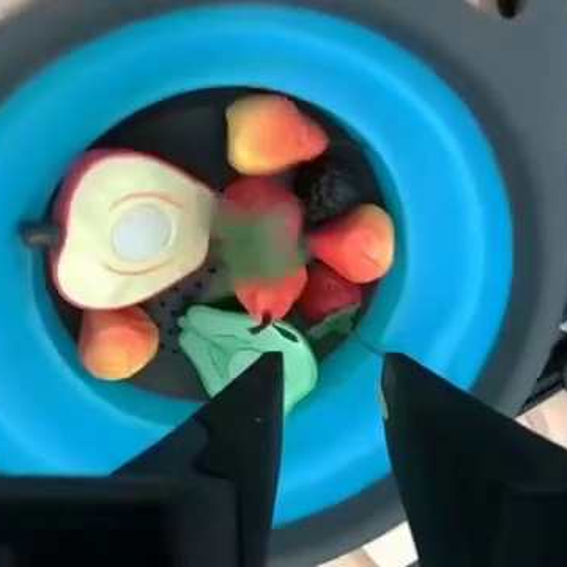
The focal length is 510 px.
[request] Grasp planning: width of the orange-red fruit seen at (353, 241)? Report lengths in cm. Answer in JSON.
[reply] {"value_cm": 2.9}
